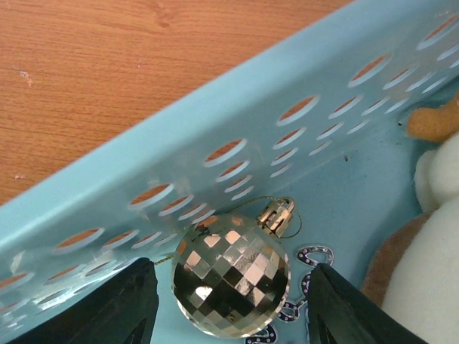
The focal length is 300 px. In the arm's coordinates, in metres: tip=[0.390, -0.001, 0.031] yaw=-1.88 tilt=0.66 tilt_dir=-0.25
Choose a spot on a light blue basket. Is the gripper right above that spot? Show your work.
Light blue basket: at (346, 159)
Spot straight below the gripper: (236, 273)
Offset right in the image ≈ 0.044 m
Offset up in the image ≈ 0.041 m
Image right, in the arm's axes = (cos(yaw), sin(yaw)) = (cos(-1.88), sin(-1.88)) = (-0.304, -0.953)
Image up, in the arm's axes = (-sin(yaw), cos(yaw)) = (0.953, -0.304)
Move = offset right × image right + offset up × image up = 0.044 × (-0.304, -0.953) + 0.041 × (0.953, -0.304) = (0.026, -0.054) m
New position = tip + move = (0.390, -0.001) + (0.026, -0.054) = (0.416, -0.055) m
Distance to move = √(0.026² + (-0.054)²) = 0.060 m
Lined up (within 0.02 m)? 0.060 ≥ 0.02, so no
